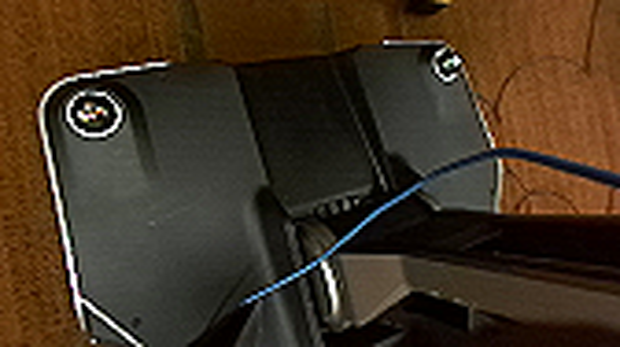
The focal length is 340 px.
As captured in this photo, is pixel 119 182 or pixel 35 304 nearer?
pixel 119 182

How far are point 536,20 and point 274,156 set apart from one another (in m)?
1.251

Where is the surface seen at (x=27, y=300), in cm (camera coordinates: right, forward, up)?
(-46.1, 54.8, -20.8)

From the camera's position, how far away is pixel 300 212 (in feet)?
1.524

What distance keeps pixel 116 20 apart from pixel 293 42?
0.370 m

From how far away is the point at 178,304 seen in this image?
376 mm

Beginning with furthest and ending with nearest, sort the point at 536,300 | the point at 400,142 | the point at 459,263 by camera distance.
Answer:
1. the point at 400,142
2. the point at 459,263
3. the point at 536,300

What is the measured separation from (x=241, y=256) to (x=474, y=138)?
44.7 cm

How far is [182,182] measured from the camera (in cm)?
40.2

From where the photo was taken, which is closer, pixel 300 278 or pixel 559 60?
pixel 300 278

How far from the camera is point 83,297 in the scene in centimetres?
35.1

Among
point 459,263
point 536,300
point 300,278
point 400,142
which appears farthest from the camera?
point 400,142

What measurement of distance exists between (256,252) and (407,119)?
32.0cm

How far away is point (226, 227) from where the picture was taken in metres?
0.403

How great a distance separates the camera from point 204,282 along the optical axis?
15.20 inches

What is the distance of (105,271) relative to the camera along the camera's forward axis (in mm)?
362

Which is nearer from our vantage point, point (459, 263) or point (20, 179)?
point (459, 263)

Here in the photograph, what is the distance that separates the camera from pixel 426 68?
58.0 cm

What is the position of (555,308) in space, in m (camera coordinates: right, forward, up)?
(0.123, 0.167, -0.067)

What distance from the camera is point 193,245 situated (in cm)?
39.1

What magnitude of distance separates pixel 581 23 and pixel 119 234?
5.671 feet

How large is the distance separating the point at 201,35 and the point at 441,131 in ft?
1.728

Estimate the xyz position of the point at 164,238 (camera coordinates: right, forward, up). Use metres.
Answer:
(-0.167, 0.385, -0.074)
